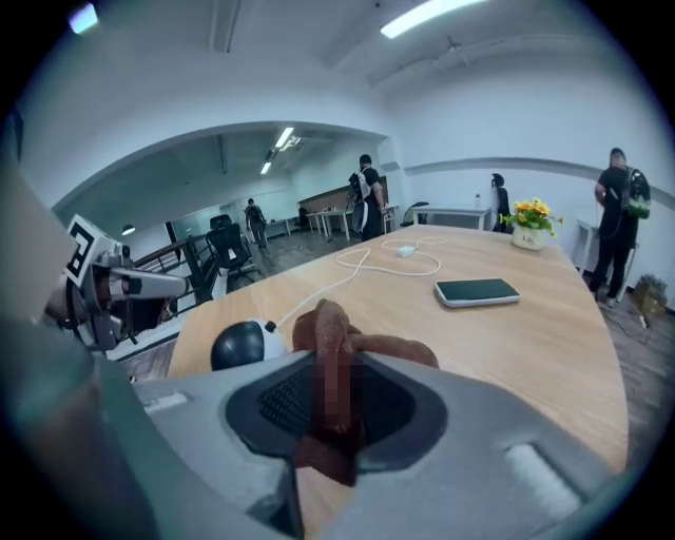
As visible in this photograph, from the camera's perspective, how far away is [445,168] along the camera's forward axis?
83.63 inches

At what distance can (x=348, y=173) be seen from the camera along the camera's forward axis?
151.12 inches

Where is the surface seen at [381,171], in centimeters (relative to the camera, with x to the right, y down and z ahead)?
(91.9, -221.8, 313.6)

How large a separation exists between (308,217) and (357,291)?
20.429 ft

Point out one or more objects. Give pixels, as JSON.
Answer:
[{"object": "cloth", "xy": [338, 348]}]

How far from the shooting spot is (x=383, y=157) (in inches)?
105.34

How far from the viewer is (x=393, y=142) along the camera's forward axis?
94.50 inches

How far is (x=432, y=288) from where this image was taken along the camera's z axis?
298 mm

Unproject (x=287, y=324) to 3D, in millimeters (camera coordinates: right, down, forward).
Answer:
(-95, 96, 274)

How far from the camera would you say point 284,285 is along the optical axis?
0.430 meters

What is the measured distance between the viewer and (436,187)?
2.408 m

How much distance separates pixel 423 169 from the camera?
95.60 inches

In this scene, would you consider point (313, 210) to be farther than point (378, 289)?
Yes

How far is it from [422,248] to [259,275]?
2817 millimetres

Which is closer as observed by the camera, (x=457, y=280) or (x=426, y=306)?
(x=426, y=306)

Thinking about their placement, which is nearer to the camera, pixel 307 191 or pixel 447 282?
pixel 447 282

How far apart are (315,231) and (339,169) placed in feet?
8.609

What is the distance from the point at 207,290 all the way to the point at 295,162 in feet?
19.338
